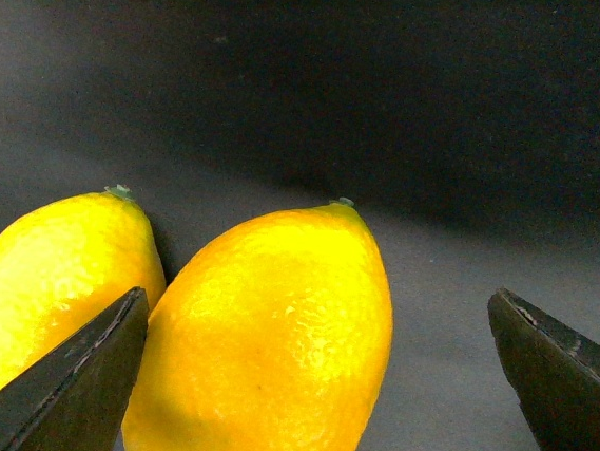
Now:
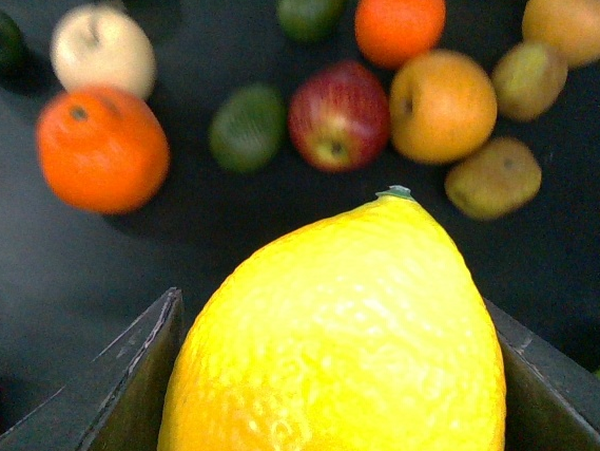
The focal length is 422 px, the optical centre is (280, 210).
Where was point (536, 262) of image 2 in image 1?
out of view
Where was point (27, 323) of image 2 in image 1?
out of view
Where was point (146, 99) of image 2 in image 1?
out of view
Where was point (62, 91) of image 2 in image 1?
out of view
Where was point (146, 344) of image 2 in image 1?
on the gripper
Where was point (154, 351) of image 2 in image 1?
on the gripper
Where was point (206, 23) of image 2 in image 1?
out of view
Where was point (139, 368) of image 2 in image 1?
on the gripper
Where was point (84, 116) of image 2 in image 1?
out of view
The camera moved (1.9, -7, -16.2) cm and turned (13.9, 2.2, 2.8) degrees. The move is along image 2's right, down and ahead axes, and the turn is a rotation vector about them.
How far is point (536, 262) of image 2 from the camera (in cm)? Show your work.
Same point in image 1: out of view, so can't triangulate
Depth ~ 32.5 cm
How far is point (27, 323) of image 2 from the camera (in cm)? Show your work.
Same point in image 1: out of view, so can't triangulate
Depth ~ 31.4 cm
